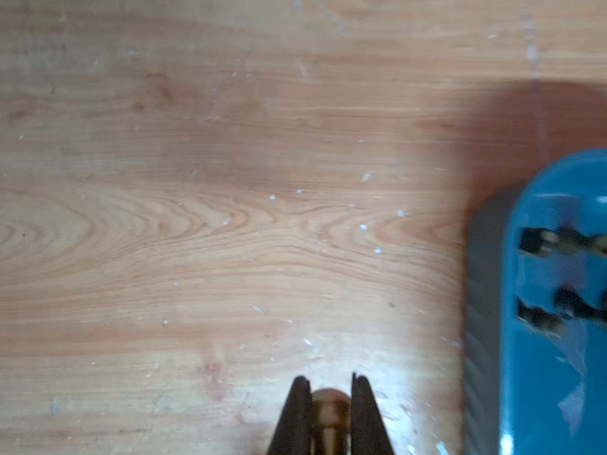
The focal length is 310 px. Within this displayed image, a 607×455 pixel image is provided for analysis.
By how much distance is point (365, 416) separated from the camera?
0.076m

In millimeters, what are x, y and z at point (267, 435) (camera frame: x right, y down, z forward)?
(-23, 129, 210)

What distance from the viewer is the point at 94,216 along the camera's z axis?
208mm

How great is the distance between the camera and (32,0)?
204 mm

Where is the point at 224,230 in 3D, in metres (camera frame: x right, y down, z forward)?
(-0.050, 0.001, 0.205)

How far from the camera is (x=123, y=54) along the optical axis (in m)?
0.203

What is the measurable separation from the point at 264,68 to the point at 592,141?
0.737 ft

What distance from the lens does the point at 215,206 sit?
0.205 m

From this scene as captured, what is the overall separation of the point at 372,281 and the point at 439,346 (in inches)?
2.42

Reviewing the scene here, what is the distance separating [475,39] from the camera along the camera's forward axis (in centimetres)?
19.3

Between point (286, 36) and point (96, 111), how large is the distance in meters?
0.130

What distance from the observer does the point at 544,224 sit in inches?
7.68

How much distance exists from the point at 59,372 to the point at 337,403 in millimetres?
209

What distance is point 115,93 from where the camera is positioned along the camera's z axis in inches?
8.04

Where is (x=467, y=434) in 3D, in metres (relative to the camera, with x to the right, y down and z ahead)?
(0.106, 0.124, 0.194)

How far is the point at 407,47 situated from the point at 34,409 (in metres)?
0.327

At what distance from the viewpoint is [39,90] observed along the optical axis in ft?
0.676

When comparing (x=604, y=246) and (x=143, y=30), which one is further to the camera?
(x=143, y=30)

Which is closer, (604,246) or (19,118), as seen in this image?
(604,246)

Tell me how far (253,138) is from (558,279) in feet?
0.725
